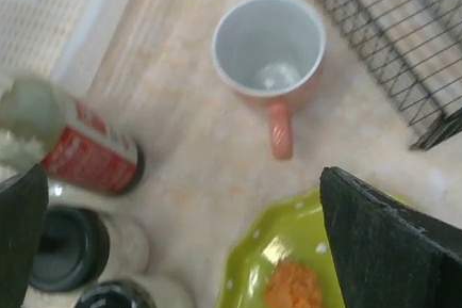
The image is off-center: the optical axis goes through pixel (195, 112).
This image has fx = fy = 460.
the fingertips are the origin. camera axes are x forward, y right, z up. where is the mug, in meters?
Answer:
(0.241, 0.066, 0.075)
